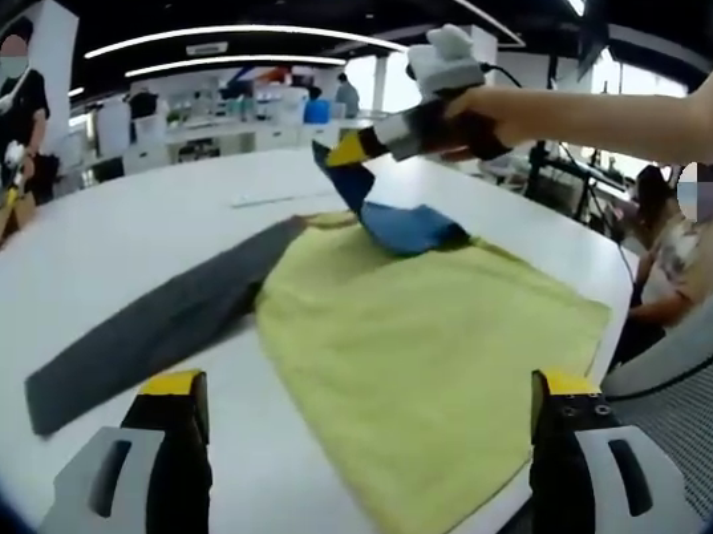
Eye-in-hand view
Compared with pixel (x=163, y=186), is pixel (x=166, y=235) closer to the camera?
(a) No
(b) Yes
b
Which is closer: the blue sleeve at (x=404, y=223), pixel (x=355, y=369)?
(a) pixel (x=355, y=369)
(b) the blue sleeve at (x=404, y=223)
a
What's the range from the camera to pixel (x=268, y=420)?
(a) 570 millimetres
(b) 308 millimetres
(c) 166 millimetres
c
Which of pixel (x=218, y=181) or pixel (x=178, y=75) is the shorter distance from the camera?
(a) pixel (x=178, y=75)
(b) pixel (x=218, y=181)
b
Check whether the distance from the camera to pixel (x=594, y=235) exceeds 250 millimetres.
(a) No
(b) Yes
b
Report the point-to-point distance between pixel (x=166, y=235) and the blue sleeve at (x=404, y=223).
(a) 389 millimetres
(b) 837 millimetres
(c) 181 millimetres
a
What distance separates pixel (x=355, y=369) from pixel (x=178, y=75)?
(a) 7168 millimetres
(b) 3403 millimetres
a
